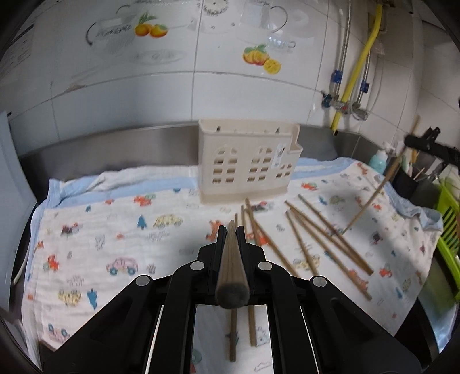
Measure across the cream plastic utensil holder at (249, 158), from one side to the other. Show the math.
Real size: about 14.9 cm
Opposite edges: (250, 120), (250, 198)
Size in the image = 198 - 120 = 78 px
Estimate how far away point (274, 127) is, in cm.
33.2
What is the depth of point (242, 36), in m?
0.272
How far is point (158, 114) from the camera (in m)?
0.325
